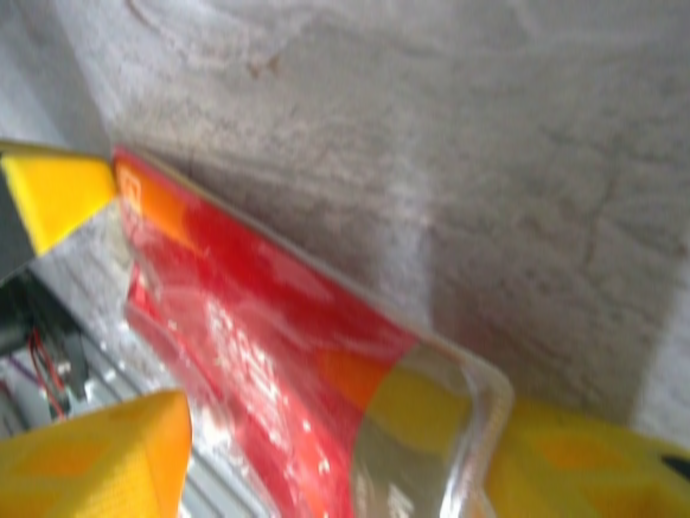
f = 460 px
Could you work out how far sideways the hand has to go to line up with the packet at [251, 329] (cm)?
1.5 cm to the left.
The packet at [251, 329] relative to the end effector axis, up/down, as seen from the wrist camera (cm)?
0.5 cm up.
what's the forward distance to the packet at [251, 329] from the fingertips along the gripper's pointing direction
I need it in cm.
Approximately 2.0 cm.
